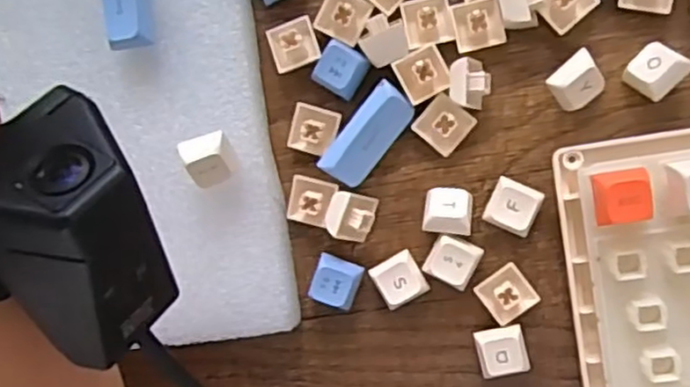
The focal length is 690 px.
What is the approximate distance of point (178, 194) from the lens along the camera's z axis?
26.5 centimetres

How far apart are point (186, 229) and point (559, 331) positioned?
0.488ft

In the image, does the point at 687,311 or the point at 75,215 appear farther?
the point at 687,311

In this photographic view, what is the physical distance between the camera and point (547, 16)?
0.257 m

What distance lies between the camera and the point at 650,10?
0.251 metres

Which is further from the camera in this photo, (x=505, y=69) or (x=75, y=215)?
(x=505, y=69)

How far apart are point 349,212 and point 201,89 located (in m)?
0.073

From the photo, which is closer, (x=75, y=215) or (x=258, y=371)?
(x=75, y=215)

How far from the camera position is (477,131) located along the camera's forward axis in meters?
0.267

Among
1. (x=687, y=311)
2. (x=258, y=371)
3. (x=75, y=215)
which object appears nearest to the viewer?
(x=75, y=215)

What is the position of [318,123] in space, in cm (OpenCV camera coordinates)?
(-1.0, -2.7, 26.7)

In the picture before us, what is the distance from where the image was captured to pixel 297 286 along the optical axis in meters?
0.279

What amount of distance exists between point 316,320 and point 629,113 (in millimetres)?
146

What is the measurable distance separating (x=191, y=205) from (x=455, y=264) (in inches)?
4.04

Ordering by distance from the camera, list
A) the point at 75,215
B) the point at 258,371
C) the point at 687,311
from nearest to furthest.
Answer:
1. the point at 75,215
2. the point at 687,311
3. the point at 258,371

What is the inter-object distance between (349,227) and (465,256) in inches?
1.76

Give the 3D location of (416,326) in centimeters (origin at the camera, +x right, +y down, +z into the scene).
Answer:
(2.9, 5.3, 27.7)

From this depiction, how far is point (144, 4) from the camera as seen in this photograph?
0.838 feet

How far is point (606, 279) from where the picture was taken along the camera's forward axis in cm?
24.3

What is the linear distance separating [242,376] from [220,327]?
3.2cm

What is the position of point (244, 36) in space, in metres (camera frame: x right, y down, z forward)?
(-0.038, -0.059, 0.261)

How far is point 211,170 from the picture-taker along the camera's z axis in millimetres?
249

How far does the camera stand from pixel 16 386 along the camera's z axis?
0.618ft
